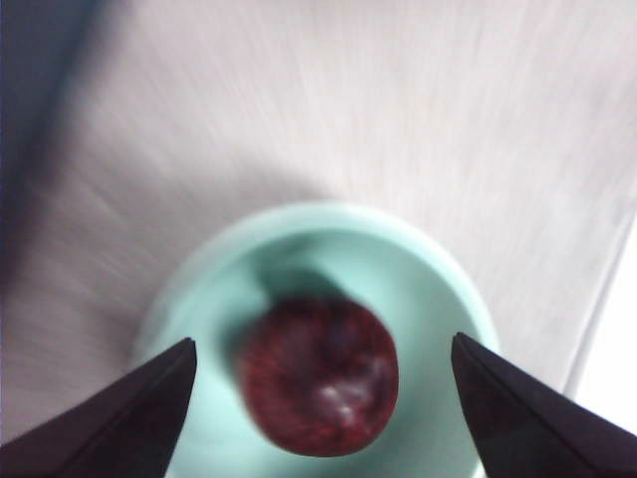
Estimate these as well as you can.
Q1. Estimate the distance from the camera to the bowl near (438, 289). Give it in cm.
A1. 16.7

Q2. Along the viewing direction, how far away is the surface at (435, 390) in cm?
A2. 18.5

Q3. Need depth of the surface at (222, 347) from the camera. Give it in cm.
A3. 19.7

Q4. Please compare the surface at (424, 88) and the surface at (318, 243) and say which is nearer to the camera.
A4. surface at (318, 243)

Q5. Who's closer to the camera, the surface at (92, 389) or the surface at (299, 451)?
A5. surface at (299, 451)

